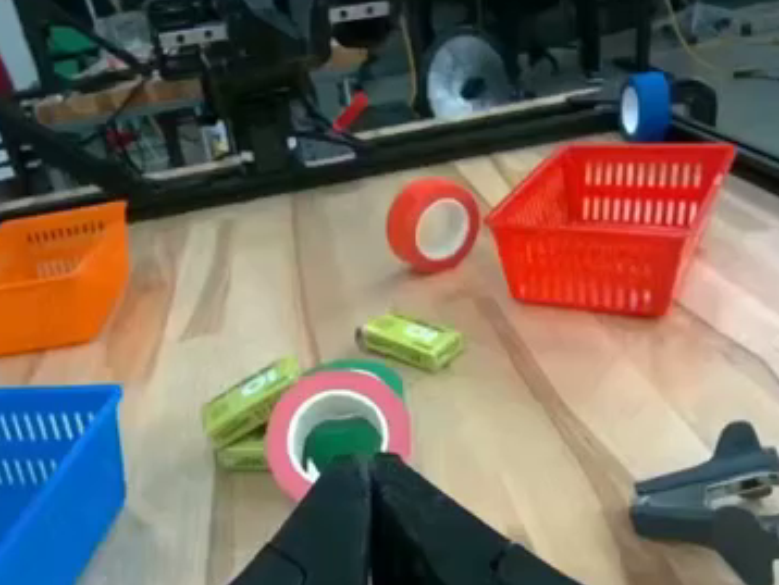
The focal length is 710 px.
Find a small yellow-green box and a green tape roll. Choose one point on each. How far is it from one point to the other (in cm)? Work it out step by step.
Small yellow-green box: pixel (236, 412), depth ≈ 34.1 cm
Green tape roll: pixel (342, 438), depth ≈ 31.9 cm
Difference in the image plane ≈ 5.1 cm
Depth difference = 34.1 - 31.9 = 2.2 cm
Distance = √(difference in the image plane² + depth difference²) = √(5.1² + 2.2²) = 5.6 cm
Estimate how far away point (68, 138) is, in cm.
71.6
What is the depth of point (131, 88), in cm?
177.4
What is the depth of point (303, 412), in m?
0.310
